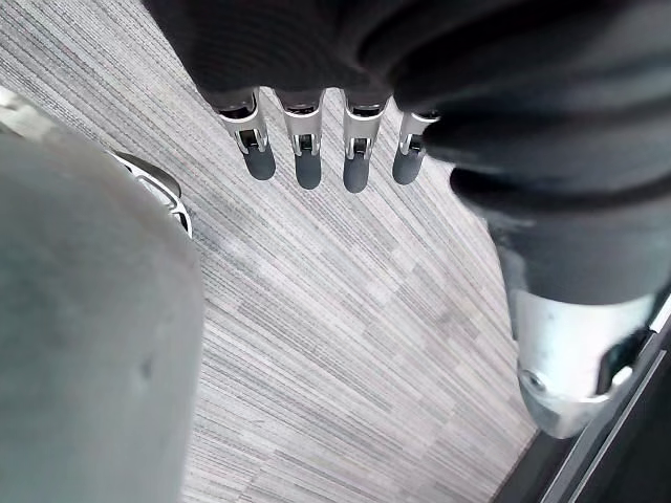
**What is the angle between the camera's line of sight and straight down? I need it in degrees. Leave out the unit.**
25

